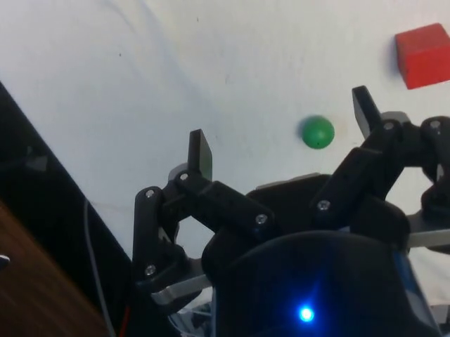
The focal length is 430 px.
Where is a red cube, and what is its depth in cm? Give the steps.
Location: (424, 54)
Edges: (418, 28), (431, 84)
Apparent size = sqrt((431 - 418)**2 + (84 - 28)**2) = 57 px
Actual size ~ 6.6 cm
Distance from the camera = focal length * actual size / apparent size = 430 * 6.6 / 57 = 49.8 cm
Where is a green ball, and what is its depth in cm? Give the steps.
Location: (318, 132)
Edges: (304, 143), (327, 120)
Apparent size = sqrt((327 - 304)**2 + (143 - 120)**2) = 33 px
Actual size ~ 4.3 cm
Distance from the camera = focal length * actual size / apparent size = 430 * 4.3 / 33 = 56.0 cm
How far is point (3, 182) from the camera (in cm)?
181.3
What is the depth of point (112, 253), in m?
1.266
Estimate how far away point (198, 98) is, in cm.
58.1
